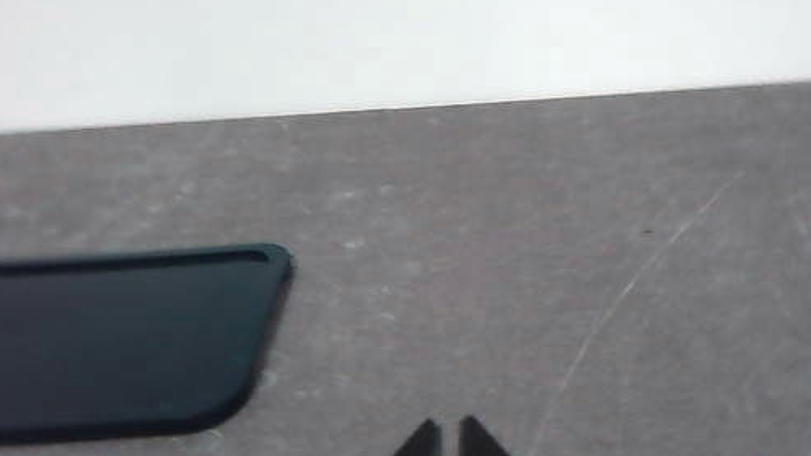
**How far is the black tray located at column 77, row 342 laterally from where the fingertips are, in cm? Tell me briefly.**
Just about 19.5 cm to the left.

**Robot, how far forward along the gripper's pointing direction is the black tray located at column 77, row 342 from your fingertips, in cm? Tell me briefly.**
Approximately 24.4 cm.

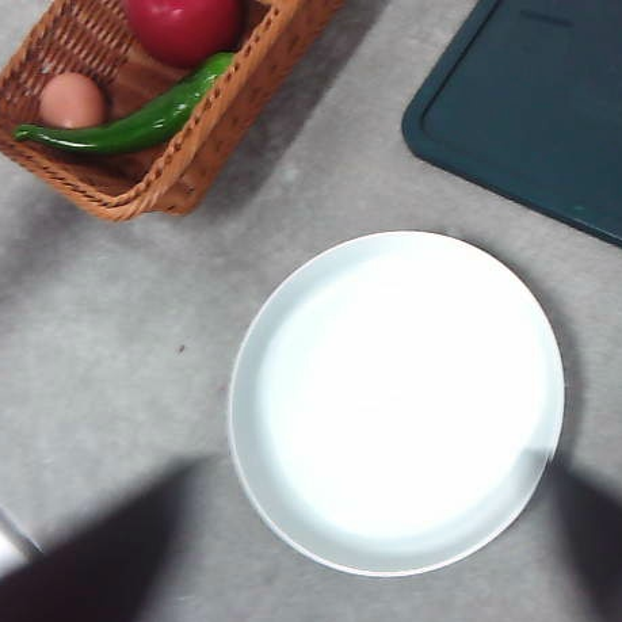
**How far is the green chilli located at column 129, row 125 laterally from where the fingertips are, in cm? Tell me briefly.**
Just about 16.4 cm to the left.

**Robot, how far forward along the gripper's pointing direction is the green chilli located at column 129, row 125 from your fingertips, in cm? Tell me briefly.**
Approximately 33.7 cm.

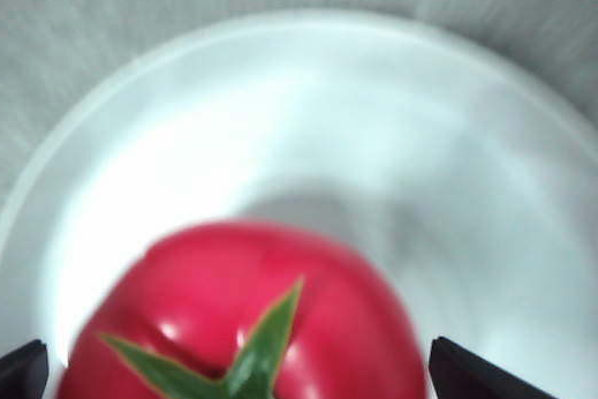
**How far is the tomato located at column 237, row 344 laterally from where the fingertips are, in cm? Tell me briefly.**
Just about 0.1 cm to the left.

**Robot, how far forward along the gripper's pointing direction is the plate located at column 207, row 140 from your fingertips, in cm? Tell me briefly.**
Approximately 5.2 cm.

